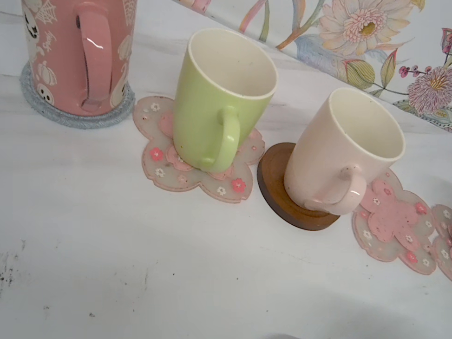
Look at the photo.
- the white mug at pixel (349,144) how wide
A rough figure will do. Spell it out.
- seven centimetres
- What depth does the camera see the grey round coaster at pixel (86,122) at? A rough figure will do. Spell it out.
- thirty-one centimetres
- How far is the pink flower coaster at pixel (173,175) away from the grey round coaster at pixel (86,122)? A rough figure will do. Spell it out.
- ten centimetres
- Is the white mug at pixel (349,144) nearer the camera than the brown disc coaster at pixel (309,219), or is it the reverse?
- the white mug
